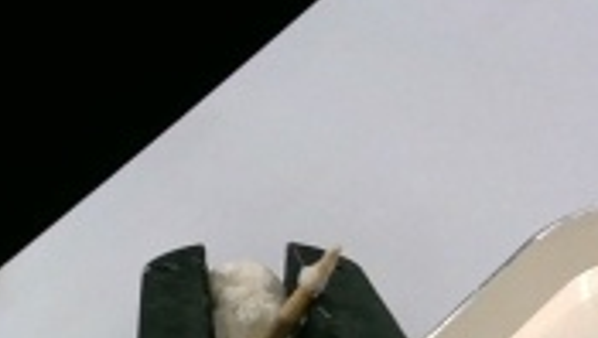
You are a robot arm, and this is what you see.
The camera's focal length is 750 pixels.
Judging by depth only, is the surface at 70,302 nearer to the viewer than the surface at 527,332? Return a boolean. false
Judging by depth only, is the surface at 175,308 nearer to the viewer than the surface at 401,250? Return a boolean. true
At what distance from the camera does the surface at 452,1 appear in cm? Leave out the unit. 44.5
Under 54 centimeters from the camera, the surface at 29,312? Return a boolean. true
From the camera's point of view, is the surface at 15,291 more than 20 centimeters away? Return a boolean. true
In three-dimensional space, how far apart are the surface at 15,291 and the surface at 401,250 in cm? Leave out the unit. 27.7
